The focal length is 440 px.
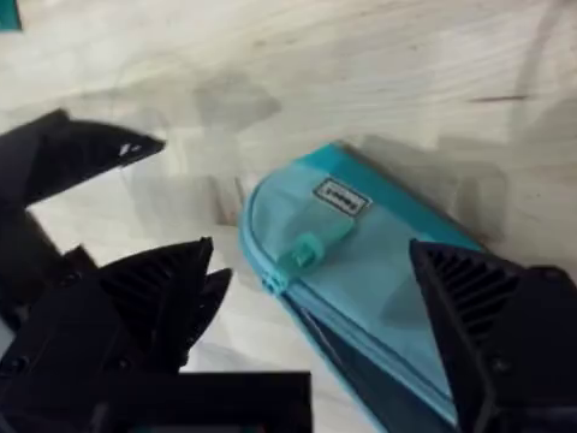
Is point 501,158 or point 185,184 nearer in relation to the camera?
point 501,158

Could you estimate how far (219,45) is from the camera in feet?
1.147

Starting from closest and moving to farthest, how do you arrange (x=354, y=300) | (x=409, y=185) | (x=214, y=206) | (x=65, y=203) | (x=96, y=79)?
(x=354, y=300) < (x=409, y=185) < (x=214, y=206) < (x=96, y=79) < (x=65, y=203)

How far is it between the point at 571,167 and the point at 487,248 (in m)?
0.066

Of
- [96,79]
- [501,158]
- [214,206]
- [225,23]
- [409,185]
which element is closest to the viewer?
[501,158]

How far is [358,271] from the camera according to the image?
0.233m

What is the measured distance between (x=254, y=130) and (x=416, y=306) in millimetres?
197

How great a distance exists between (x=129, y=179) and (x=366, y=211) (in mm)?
316

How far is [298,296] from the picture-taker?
0.229 metres

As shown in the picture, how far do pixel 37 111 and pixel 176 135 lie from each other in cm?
26.4

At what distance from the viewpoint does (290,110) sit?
32.6cm

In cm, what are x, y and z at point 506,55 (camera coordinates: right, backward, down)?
(11.7, -23.0, -8.6)

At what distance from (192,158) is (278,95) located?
0.390ft

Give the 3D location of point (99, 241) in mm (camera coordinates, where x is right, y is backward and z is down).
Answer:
(-239, -566, 31)

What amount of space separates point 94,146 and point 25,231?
0.243ft

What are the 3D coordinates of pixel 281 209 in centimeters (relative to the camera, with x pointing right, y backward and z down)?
(-0.4, -26.3, -0.4)

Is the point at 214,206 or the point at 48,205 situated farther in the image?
the point at 48,205

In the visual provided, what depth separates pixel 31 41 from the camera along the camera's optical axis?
0.523m

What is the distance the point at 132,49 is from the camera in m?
0.417

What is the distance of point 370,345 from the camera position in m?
0.214

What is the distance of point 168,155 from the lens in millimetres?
430

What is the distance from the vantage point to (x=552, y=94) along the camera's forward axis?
0.728 ft

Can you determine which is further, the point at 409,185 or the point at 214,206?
the point at 214,206
